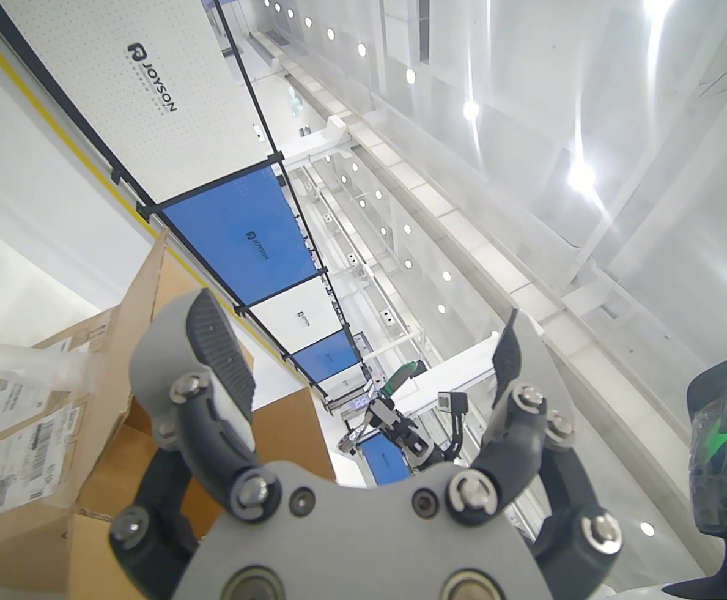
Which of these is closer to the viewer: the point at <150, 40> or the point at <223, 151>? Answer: The point at <150, 40>
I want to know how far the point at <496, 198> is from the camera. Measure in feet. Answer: 17.6 ft
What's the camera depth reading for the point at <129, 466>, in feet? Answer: 1.4 ft
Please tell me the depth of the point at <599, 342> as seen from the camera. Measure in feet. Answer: 15.5 ft
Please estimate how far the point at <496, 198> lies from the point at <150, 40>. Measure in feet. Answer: 17.5 ft
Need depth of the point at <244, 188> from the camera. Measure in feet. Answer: 8.1 ft
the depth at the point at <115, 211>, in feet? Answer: 6.2 ft
